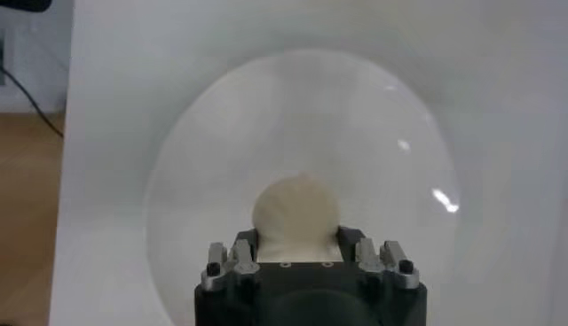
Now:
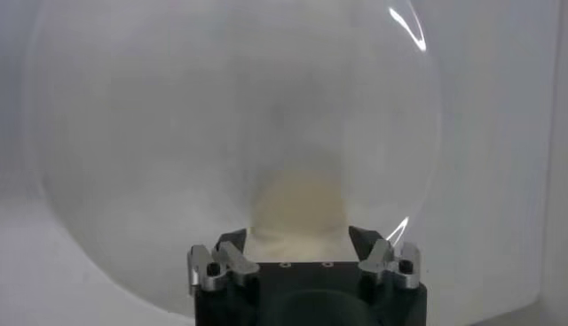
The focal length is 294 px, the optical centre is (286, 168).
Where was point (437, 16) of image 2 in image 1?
[463, 138]
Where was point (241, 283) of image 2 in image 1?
on the gripper
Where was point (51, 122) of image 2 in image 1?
[157, 206]
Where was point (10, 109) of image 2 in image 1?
[128, 191]
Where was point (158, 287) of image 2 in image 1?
out of view
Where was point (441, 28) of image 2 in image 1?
[465, 148]
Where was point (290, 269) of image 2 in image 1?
on the gripper
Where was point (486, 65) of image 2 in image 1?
[502, 179]
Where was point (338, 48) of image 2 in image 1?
[378, 161]
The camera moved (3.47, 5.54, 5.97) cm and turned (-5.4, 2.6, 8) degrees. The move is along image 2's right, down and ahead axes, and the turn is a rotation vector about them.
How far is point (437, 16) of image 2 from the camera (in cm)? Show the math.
Match in image 1: (463, 138)
Lens distortion: small
Without the rotation = (463, 138) rotated by (5.4, -2.6, -8) degrees = (441, 87)
Shift in y = 87 - 16 = 71 px
Pixels from centre = 87 - 168 = -81 px
Depth = (focal length * move down - pixels from centre * move ahead) / shift = (294 * 5.54 - (-81) * 5.97) / 71 = (1628.76 - (-483.57)) / 71 = 2112.33 / 71 = 29.8 cm
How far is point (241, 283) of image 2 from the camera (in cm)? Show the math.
Match in image 1: it moves with the camera, so can't triangulate
Depth: about 14.7 cm
